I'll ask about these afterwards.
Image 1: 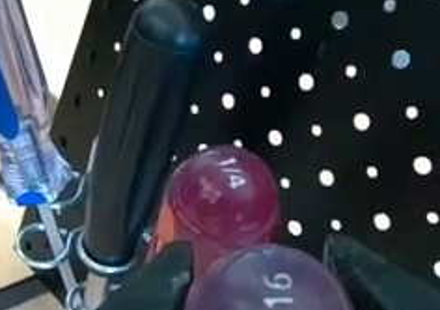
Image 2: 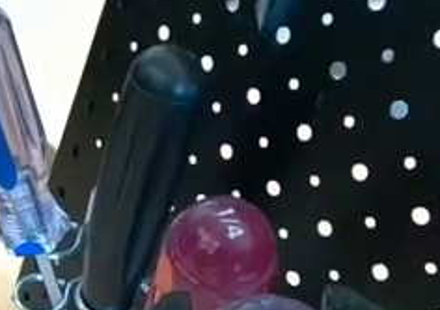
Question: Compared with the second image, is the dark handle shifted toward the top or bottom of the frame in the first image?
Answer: top

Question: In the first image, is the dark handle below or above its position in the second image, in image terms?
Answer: above

